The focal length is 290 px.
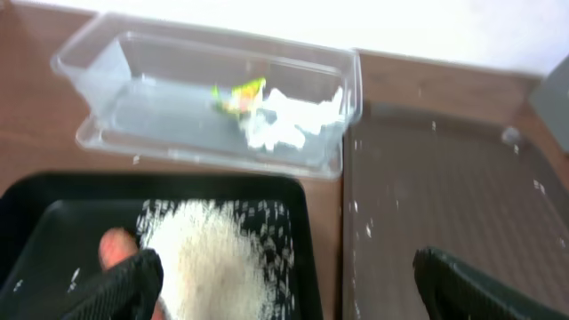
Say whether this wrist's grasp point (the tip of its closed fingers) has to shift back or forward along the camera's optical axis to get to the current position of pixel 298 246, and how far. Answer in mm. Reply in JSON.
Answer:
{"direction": "forward", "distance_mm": 198}

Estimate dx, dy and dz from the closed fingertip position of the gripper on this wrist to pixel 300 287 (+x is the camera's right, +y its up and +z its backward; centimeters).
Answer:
(1.4, -8.5, -17.3)

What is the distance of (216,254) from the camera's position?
0.278 meters

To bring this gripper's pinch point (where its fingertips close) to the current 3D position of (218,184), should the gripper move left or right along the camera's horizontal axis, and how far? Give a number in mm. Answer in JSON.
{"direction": "left", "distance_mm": 72}

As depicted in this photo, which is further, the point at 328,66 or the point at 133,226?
the point at 328,66

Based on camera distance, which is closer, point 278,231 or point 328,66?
point 278,231

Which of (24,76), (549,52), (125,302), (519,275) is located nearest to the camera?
(125,302)

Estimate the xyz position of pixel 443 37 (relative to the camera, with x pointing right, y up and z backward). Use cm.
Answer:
(31.2, 24.4, -57.0)

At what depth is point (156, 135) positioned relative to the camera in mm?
357

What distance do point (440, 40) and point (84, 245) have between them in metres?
0.667

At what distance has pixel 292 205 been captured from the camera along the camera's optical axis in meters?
0.317

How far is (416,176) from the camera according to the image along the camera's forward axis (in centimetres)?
38.0

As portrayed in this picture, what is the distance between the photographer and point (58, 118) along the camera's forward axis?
37.5cm

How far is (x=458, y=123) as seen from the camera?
46.3 cm

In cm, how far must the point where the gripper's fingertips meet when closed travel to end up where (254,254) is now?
20.0

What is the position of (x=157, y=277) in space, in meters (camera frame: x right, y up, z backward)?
(-0.044, -0.040, -0.098)

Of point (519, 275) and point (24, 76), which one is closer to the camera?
point (519, 275)

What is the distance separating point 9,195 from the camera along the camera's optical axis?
25.5cm

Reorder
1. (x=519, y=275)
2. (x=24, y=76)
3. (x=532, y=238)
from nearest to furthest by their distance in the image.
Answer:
(x=519, y=275) → (x=532, y=238) → (x=24, y=76)

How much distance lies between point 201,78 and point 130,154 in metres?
0.151

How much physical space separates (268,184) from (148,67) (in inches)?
10.26

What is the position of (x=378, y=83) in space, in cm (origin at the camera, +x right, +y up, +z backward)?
(16.6, 14.0, -52.1)

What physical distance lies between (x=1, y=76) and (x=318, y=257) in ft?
1.682

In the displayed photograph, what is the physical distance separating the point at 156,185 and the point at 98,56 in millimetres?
185

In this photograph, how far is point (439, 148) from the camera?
42.2 cm

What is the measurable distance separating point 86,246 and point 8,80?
12.77 inches

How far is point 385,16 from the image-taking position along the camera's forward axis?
0.546 metres
